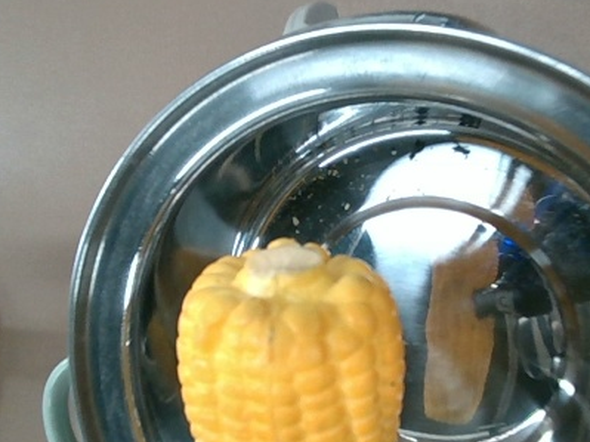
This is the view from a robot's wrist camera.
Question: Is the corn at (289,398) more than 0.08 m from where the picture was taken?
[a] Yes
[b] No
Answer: a

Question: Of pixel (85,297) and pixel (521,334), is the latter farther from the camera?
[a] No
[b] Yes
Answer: b

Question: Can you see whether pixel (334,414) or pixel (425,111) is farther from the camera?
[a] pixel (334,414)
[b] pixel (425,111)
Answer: b

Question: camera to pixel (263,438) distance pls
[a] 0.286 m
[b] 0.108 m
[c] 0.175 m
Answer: b

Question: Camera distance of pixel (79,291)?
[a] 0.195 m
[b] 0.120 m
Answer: a

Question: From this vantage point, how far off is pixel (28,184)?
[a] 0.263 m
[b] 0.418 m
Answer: b

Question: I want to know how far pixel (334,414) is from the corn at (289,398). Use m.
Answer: 0.010 m

